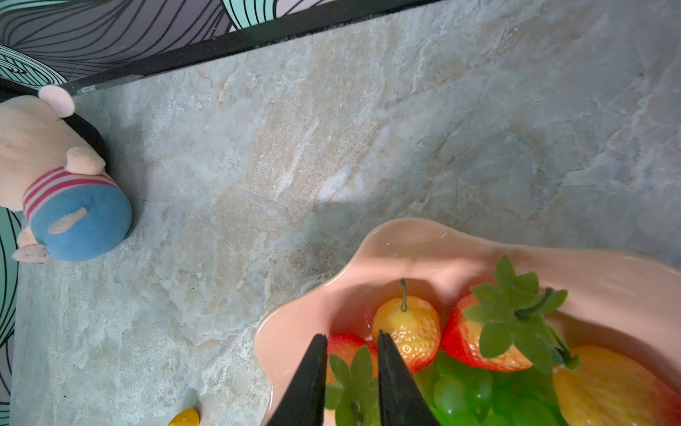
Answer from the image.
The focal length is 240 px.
If the fruit bowl at (620, 312) were pushed sideways toward the image's middle, would it go left or right?
A. left
B. right
A. left
To centre the fruit bowl at (620, 312) in the shot, which way should the camera pan, left or right?
A. left
B. right
B. right
Suppose a check flags an error unless the strawberry at (497, 334) sits left of the gripper from the camera's view. Would the check pass?
A. yes
B. no
B. no
If the photo were mistakenly rotated 180 degrees and then flipped top-to-bottom, which side of centre would the strawberry at (497, 334) be on, right or left?
A. right
B. left
B. left
